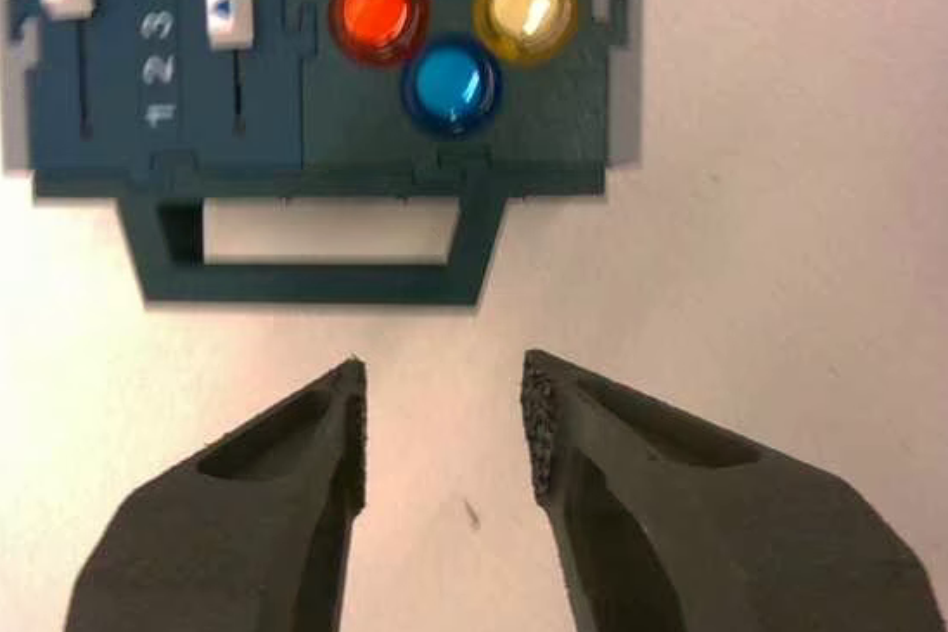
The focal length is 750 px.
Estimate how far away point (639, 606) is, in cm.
10.4
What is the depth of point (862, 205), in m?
0.307
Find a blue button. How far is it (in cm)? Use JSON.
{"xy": [450, 85], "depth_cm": 23.2}
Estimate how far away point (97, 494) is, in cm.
36.2
